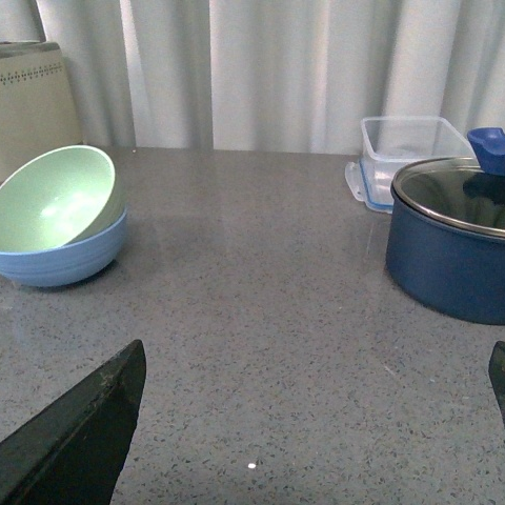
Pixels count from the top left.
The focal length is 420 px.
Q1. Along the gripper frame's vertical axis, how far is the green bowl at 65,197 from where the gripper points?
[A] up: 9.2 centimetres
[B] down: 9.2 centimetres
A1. [B]

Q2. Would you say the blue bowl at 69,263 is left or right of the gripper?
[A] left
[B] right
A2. [A]

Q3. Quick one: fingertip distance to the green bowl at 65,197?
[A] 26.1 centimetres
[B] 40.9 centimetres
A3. [B]

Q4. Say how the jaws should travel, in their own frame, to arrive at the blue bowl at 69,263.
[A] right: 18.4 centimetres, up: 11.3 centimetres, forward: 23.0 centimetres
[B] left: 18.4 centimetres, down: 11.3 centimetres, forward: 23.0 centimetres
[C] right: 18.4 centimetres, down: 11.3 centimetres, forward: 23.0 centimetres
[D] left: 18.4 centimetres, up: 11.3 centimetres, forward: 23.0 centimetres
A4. [B]

